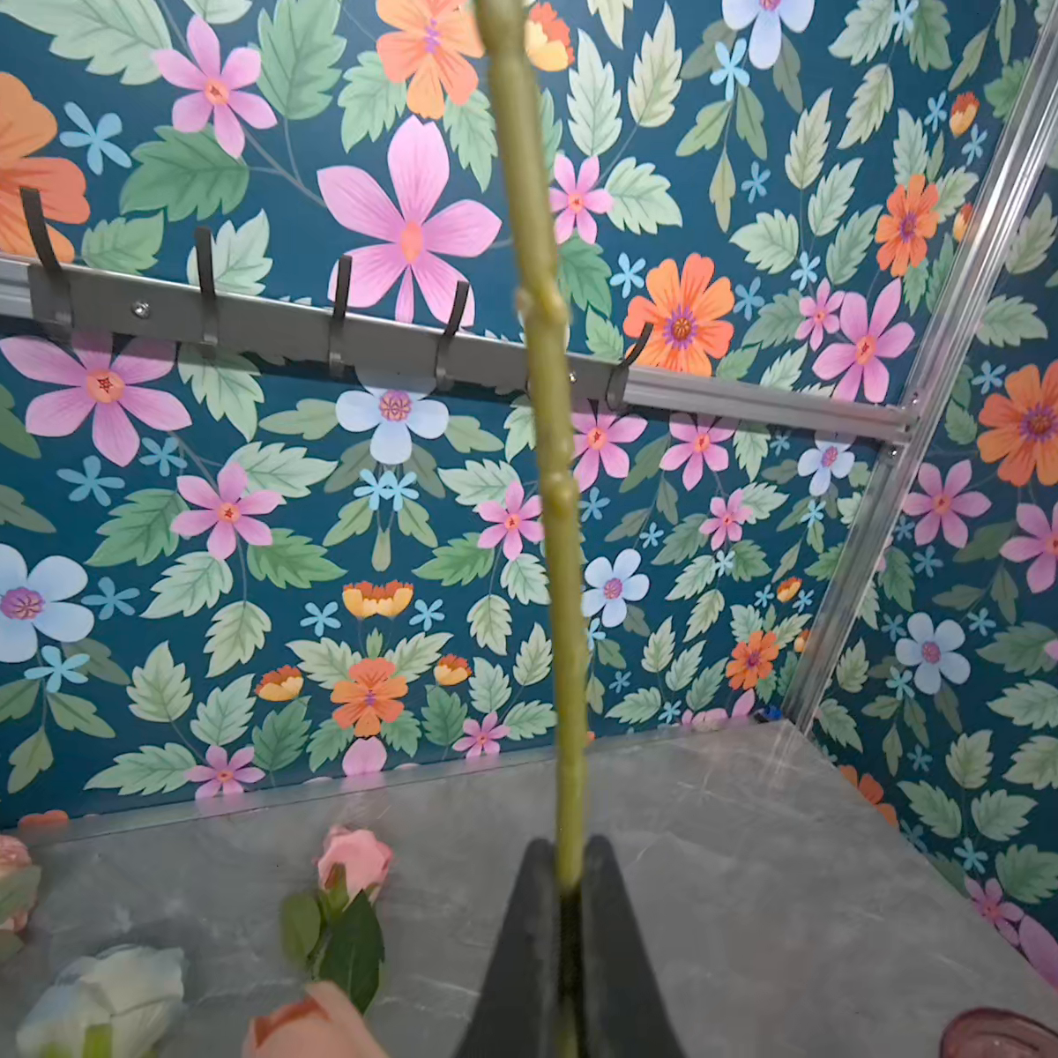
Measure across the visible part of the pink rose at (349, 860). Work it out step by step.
Real size ≈ 5.1 cm
Endpoints: (324, 851), (387, 874)
Size in the image = √((387 - 324)² + (874 - 851)²) = 67 px
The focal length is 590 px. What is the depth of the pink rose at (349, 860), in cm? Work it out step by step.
Distance = focal length × real size / size in the image = 590 × 5.1 / 67 = 44.9 cm
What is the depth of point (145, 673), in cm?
47.7
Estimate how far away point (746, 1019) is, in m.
0.459
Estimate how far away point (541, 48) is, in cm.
41.6
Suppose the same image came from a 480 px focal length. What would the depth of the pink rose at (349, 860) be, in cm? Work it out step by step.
Distance = focal length × real size / size in the image = 480 × 5.1 / 67 = 36.5 cm
